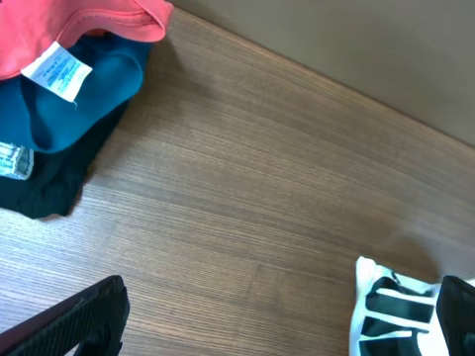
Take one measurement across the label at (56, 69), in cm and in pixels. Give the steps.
Physical span ≈ 3.3 cm
Edge pixels: (45, 88), (67, 52)
Span in pixels = √((67 − 45)² + (88 − 52)²) = 42 px
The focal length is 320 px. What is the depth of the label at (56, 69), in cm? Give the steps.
Depth = focal length × physical span ÷ span in pixels = 320 × 3.3 ÷ 42 = 25.1 cm
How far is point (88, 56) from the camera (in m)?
0.274
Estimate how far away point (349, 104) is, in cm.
47.8
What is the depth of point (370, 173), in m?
0.466
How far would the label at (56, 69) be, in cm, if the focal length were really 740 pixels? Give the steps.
Depth = focal length × physical span ÷ span in pixels = 740 × 3.3 ÷ 42 = 58.1 cm
